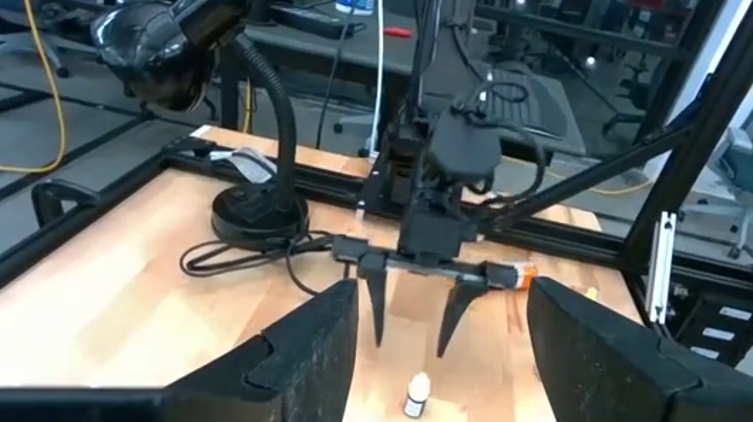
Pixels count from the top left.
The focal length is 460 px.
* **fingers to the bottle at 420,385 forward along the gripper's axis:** 24.0cm
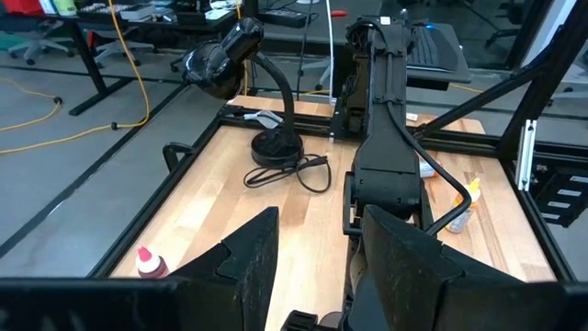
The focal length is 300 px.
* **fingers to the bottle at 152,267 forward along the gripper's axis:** 23.2cm
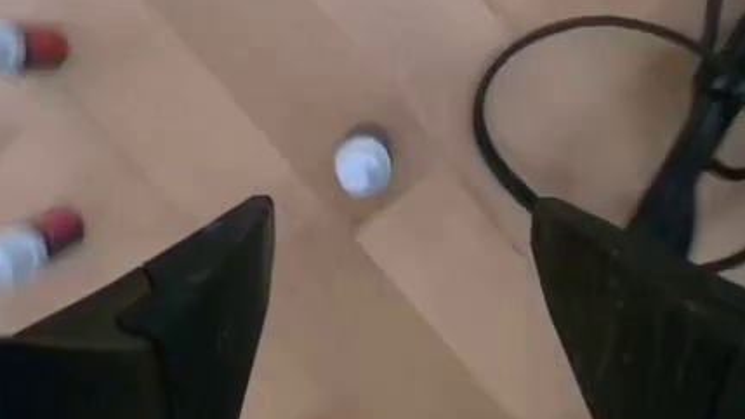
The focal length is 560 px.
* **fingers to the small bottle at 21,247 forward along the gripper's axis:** 7.3cm
